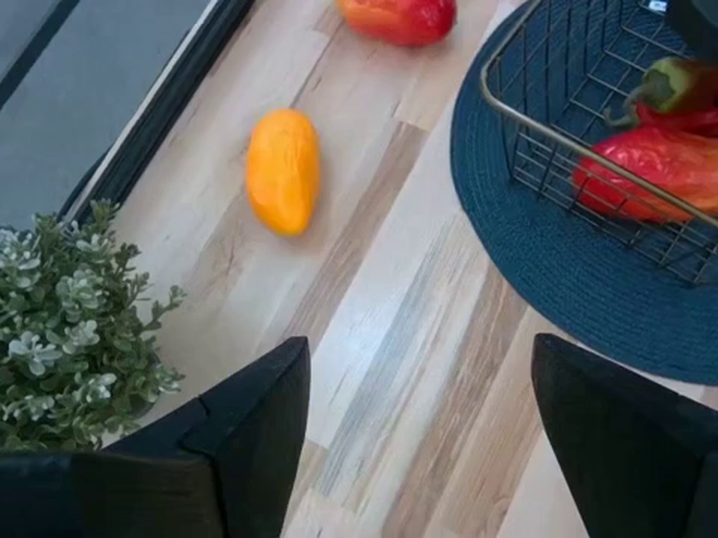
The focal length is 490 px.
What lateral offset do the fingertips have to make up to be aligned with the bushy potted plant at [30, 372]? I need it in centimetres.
Roughly 17.3 centimetres to the left.
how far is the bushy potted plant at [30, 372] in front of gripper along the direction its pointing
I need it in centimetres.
Roughly 9.9 centimetres.
